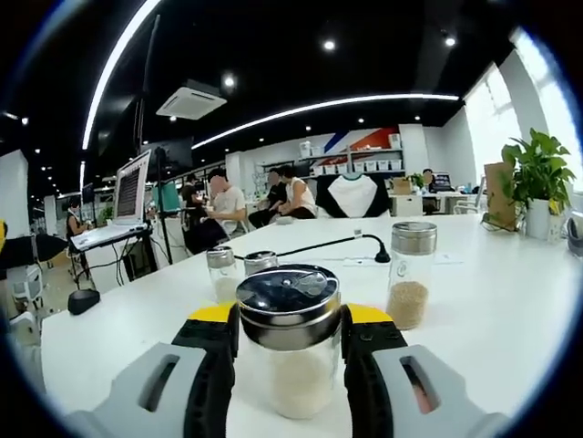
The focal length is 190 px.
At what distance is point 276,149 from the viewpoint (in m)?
5.654

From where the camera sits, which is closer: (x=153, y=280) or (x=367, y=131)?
(x=153, y=280)

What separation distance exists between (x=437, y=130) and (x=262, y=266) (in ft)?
18.026

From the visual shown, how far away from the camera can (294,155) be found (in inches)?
213.31

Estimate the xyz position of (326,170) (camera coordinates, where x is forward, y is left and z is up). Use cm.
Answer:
(499.2, -98.3, 129.2)

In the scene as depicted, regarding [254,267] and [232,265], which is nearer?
[254,267]

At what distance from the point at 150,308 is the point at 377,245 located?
0.549 metres

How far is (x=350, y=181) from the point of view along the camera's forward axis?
3.847 feet

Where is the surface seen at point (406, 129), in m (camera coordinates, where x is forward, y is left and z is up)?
(3.827, -2.956, 2.256)

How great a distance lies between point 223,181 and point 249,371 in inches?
80.09

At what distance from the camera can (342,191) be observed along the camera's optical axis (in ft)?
3.813

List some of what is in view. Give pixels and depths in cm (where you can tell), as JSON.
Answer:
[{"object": "seasoning bottle", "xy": [290, 342], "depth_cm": 7.4}, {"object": "black cable", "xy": [323, 245]}, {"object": "white tabletop", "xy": [492, 310]}, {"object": "potted plant", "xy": [537, 182]}, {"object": "laptop", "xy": [123, 204]}]

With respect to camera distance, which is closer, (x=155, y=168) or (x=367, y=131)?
(x=155, y=168)

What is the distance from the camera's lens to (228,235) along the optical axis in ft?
6.528

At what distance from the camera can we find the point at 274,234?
758mm

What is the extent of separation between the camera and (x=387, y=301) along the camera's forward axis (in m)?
0.194

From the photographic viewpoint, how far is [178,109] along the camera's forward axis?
2.392m

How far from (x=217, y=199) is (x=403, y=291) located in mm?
2081
